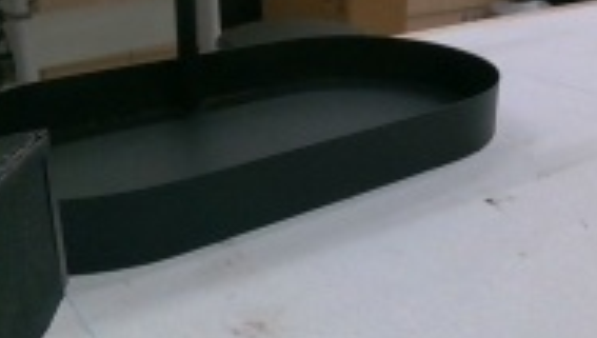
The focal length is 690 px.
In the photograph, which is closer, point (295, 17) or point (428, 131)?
point (428, 131)

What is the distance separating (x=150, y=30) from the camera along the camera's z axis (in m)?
2.076

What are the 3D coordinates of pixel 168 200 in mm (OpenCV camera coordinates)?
(-47, 11, 255)

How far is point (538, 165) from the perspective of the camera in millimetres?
331

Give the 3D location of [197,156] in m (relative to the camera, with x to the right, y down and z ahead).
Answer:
(-0.051, -0.007, 0.352)

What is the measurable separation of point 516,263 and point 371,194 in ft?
0.251

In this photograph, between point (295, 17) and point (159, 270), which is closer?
point (159, 270)

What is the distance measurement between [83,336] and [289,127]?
0.190 m

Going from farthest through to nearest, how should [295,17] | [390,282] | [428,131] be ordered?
[295,17] → [428,131] → [390,282]

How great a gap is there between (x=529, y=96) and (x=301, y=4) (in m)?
2.062

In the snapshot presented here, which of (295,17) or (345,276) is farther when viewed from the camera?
(295,17)

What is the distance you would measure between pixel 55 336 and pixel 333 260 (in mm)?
98

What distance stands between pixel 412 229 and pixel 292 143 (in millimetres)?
105

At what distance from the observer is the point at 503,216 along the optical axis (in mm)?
286

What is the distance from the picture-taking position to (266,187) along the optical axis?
0.911 feet

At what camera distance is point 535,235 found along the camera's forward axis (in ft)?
0.888

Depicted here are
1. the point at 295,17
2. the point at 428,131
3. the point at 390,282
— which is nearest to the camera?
the point at 390,282

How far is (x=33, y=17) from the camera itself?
181.7 cm

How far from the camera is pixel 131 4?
2.013 metres

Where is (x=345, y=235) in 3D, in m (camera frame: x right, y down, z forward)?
(0.019, 0.026, 0.275)

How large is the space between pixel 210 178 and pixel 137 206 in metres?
0.029

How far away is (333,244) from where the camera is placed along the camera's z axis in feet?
0.881

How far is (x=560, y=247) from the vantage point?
0.859 ft
